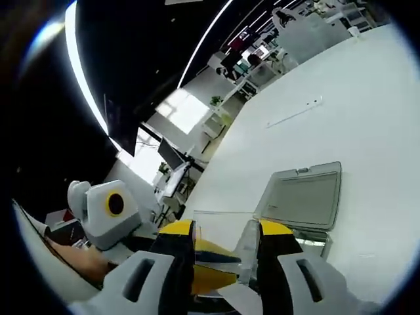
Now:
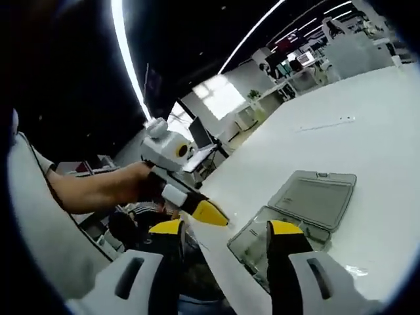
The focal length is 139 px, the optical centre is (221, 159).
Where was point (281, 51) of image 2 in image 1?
[235, 51]
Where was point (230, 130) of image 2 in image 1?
[200, 142]
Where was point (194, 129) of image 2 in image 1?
[164, 151]
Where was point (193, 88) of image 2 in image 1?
[156, 109]
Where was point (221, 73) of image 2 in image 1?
[180, 87]
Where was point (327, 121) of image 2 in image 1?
[294, 109]
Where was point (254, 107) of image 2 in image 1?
[219, 113]
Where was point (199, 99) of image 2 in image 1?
[164, 117]
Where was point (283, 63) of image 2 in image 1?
[238, 62]
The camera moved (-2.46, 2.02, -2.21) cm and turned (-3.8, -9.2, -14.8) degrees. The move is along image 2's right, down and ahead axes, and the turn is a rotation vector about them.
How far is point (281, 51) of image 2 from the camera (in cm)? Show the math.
In image 1: (235, 51)
Lens distortion: too large to triangulate
Depth by eye ≈ 243.9 cm
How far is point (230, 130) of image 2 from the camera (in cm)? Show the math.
In image 1: (200, 142)
Lens distortion: small
With the camera's turn undone = (200, 142) rotated by (3.8, 9.2, 14.8) degrees = (228, 131)
Shift in x = 228 - 230 = -2 px, too small to triangulate
Depth by eye ≈ 495.2 cm
